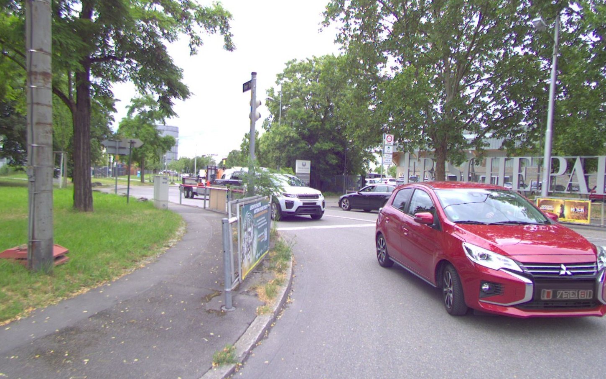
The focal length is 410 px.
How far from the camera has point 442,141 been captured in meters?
29.4

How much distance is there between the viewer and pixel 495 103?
101 feet

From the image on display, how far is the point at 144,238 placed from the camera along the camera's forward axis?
7482mm

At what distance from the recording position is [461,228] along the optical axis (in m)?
4.97

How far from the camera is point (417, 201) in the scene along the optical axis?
647 centimetres

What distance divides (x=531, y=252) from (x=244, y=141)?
47703mm

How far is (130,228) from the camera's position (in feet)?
27.6

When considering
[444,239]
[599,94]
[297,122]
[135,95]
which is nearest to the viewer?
[444,239]

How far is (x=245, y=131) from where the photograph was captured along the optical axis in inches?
2021

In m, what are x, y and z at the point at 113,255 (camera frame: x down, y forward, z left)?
(0.95, 6.00, 2.84)

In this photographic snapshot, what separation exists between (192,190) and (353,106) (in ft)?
42.5

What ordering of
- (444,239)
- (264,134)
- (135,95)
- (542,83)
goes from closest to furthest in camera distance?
(444,239)
(135,95)
(542,83)
(264,134)

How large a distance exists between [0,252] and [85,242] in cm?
157

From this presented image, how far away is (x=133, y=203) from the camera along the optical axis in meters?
13.8

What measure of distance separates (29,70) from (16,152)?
104 ft

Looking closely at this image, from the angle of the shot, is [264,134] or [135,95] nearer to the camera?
[135,95]

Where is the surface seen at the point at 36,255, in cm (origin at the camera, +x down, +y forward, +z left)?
(77, 476, 321)

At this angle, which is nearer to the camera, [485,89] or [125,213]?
[125,213]

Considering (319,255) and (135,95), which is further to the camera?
(135,95)

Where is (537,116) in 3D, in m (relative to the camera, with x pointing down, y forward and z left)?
(-4.52, 28.10, -15.03)

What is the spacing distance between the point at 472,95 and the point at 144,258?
25393 mm

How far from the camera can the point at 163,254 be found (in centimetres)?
679

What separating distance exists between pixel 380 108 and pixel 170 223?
73.1 feet
